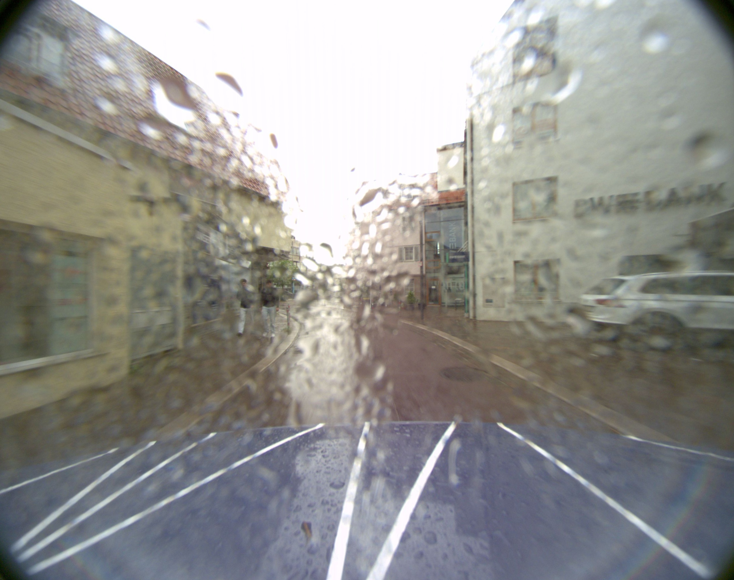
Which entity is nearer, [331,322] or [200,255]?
[200,255]

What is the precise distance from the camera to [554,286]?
10348 millimetres

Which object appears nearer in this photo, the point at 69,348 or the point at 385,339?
the point at 69,348

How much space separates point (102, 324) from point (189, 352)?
2.07 m

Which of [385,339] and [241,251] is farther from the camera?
[241,251]

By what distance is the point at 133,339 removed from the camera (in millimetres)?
4568

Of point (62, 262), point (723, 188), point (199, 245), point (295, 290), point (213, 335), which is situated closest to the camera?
point (62, 262)

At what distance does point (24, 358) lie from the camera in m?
3.95

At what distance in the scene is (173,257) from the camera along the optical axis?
553 centimetres

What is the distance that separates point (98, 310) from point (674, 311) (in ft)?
34.1

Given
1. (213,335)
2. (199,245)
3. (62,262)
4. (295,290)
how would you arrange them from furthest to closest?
1. (295,290)
2. (213,335)
3. (199,245)
4. (62,262)

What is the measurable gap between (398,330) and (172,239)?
289 inches

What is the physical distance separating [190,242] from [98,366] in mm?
3084

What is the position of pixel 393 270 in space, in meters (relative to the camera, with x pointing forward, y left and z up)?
(21.65, -2.09, 1.93)

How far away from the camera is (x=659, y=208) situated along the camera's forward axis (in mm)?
8916

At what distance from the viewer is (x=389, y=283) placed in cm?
2175

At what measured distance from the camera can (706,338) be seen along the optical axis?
16.4 ft

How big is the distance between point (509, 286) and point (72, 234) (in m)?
12.3

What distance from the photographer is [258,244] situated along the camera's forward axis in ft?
37.3

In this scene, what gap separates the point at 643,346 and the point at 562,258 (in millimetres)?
5566

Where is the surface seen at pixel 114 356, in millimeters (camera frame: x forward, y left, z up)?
(4169, 4112, -1032)

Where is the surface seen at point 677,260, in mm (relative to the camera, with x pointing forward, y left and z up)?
(8871, -10638, 1114)

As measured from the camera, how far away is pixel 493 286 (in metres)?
10.9
